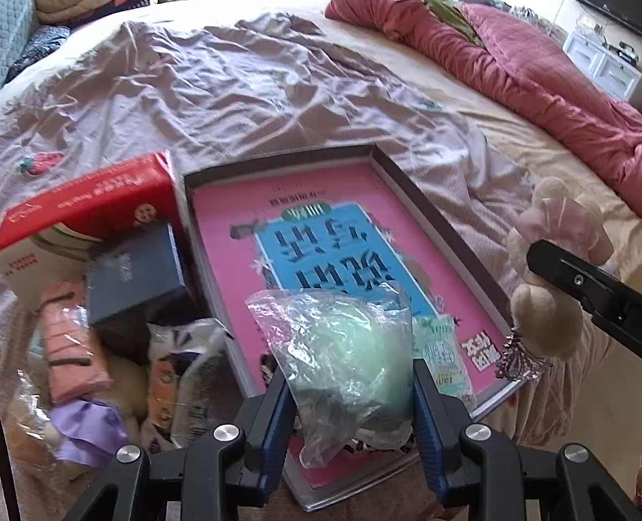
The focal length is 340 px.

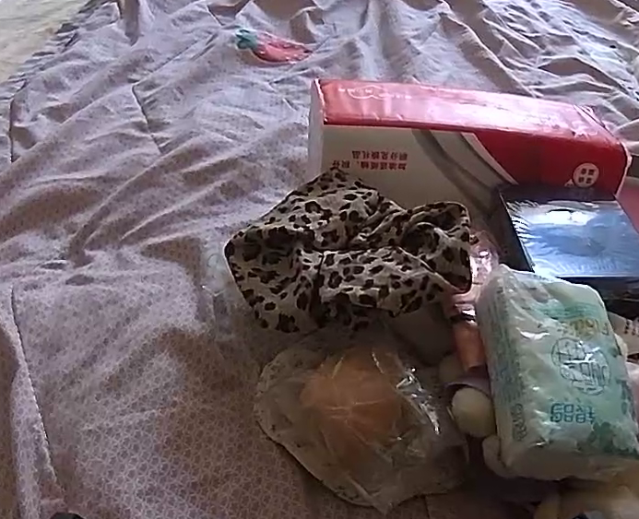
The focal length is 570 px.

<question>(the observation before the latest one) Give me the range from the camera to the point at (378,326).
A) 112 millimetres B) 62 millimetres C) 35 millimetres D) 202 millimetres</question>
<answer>A) 112 millimetres</answer>
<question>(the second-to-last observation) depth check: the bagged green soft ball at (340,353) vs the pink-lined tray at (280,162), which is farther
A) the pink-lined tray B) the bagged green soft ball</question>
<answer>A) the pink-lined tray</answer>
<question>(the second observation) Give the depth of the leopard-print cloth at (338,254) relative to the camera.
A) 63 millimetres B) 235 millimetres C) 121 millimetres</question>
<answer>B) 235 millimetres</answer>
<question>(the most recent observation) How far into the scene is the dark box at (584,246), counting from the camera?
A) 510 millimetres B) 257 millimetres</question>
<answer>B) 257 millimetres</answer>
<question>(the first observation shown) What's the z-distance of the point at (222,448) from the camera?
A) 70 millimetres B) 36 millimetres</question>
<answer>A) 70 millimetres</answer>
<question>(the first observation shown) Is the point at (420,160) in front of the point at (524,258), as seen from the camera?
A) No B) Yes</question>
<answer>A) No</answer>
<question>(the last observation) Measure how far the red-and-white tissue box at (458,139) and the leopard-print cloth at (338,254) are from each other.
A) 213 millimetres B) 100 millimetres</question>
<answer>B) 100 millimetres</answer>
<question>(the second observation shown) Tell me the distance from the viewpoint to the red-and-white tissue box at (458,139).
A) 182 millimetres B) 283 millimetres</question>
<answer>B) 283 millimetres</answer>
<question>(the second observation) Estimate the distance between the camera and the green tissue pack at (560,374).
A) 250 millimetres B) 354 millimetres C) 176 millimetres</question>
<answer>C) 176 millimetres</answer>
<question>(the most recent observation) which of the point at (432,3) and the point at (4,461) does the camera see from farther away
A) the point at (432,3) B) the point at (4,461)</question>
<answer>A) the point at (432,3)</answer>
